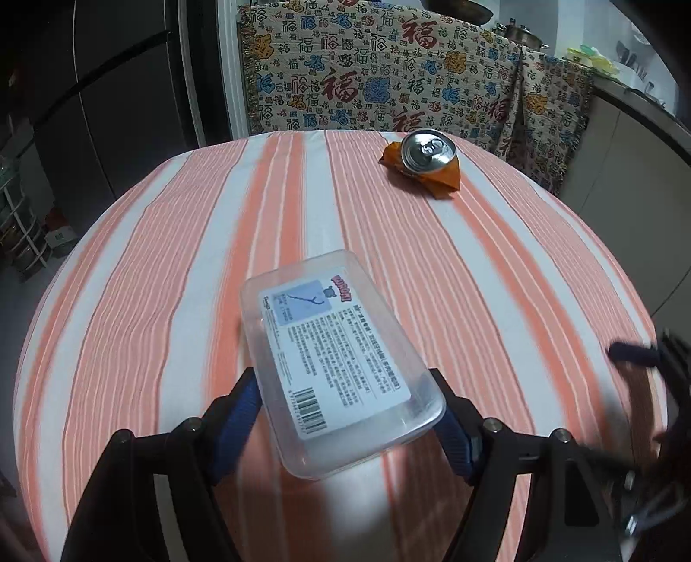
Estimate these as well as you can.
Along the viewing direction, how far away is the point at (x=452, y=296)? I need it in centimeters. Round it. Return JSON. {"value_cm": 15}
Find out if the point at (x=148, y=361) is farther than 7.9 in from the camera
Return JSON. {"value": false}
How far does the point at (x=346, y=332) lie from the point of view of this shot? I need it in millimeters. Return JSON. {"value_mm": 99}
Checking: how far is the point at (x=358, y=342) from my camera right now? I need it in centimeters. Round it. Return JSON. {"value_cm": 10}
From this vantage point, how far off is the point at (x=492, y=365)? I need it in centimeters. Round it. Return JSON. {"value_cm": 13}
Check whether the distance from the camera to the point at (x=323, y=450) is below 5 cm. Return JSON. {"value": false}
